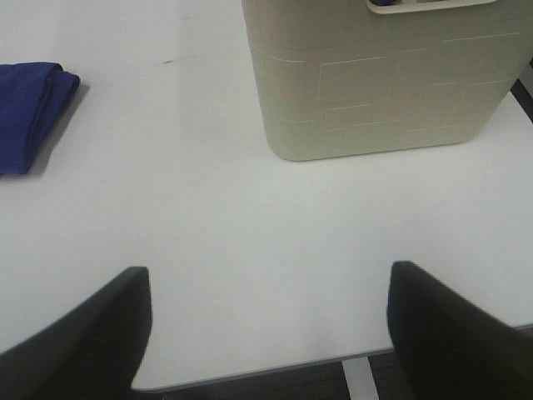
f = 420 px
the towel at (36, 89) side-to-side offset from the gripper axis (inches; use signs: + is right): -8.4
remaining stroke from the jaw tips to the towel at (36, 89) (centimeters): 31.3
